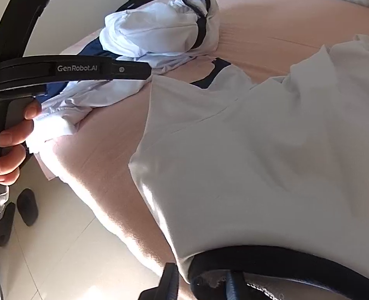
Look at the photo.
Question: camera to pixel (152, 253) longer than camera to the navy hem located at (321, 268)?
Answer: yep

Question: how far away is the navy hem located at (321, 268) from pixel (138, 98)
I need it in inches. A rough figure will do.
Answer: 11

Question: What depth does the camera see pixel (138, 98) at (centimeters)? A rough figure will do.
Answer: 31

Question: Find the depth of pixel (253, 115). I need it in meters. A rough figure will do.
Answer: 0.18

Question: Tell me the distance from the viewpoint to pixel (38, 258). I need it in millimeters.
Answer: 775

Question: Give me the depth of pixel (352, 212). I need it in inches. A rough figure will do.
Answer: 4

